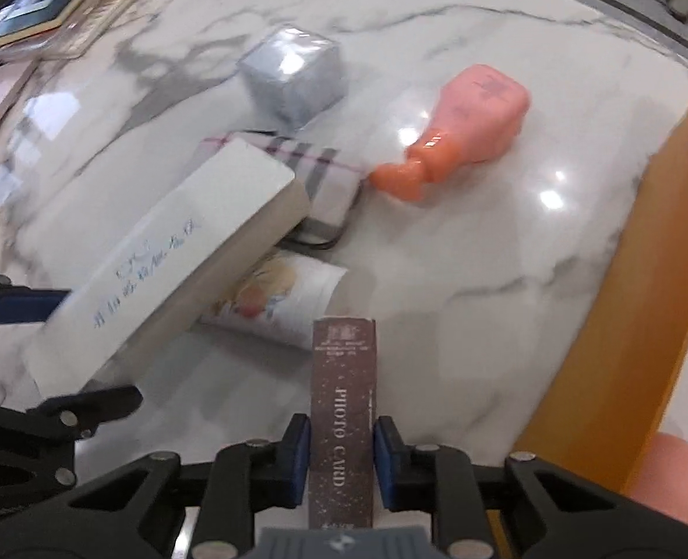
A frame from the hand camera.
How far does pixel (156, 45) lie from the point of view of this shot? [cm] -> ~32.7cm
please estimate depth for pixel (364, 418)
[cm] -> ~12.7cm
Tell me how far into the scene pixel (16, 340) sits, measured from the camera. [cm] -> ~23.2cm
